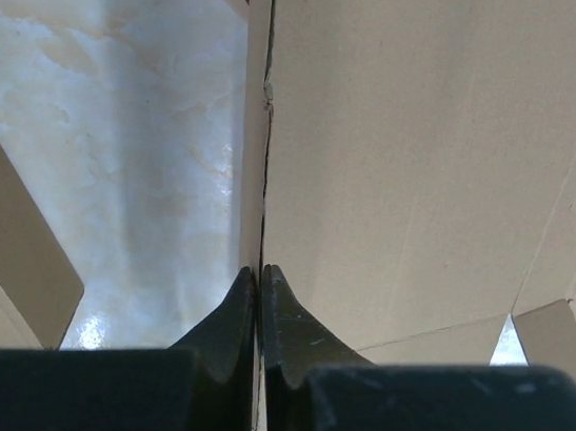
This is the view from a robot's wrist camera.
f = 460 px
closer to viewer the cardboard at pixel (461, 135) vs the surface at (297, 336) = The surface at (297, 336)
depth of the surface at (468, 238) = 26.7 centimeters
range to the surface at (149, 183) = 24.4 centimeters
the surface at (413, 254) distance from lens = 26.1 centimeters
the surface at (232, 128) z distance from camera = 23.6 centimeters
the surface at (161, 201) distance from viewpoint = 25.0 centimeters
the surface at (243, 216) observed depth = 26.0 centimeters
